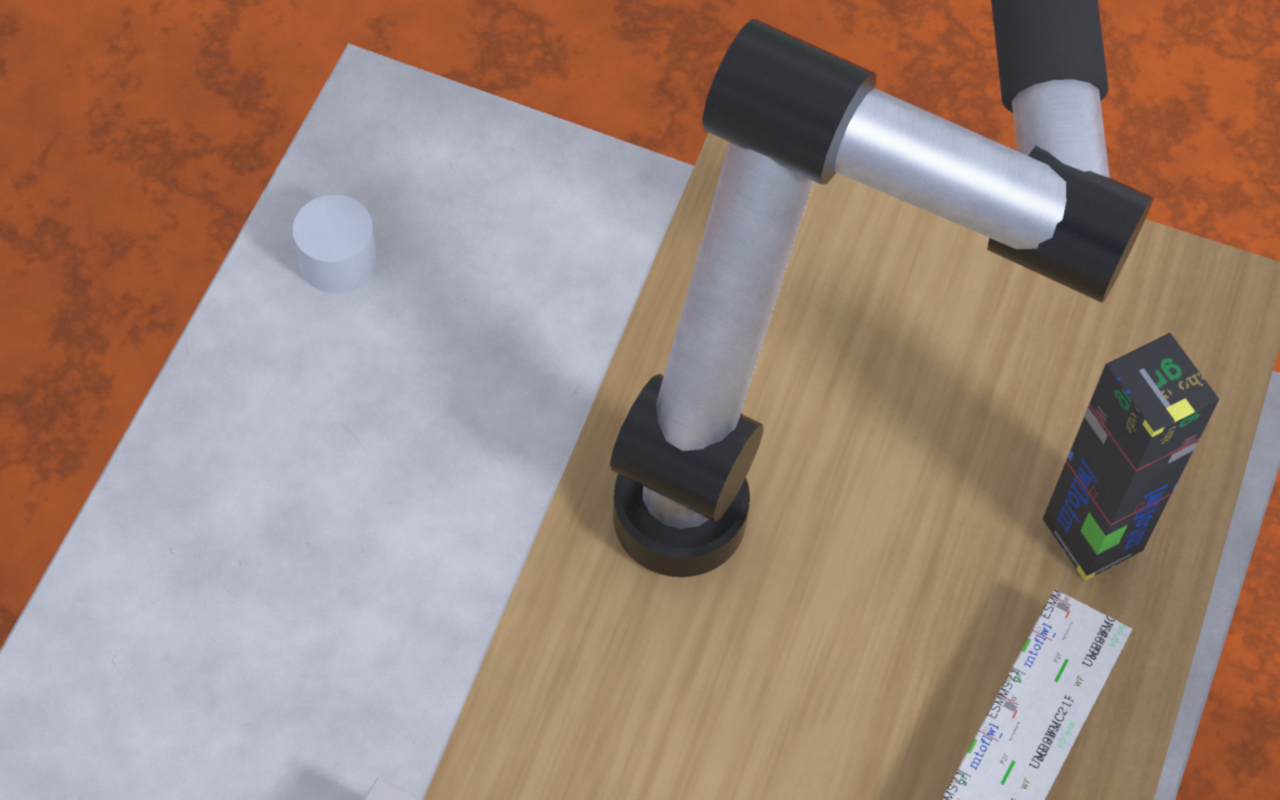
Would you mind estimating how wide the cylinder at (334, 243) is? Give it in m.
0.05
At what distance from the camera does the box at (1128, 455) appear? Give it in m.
1.29
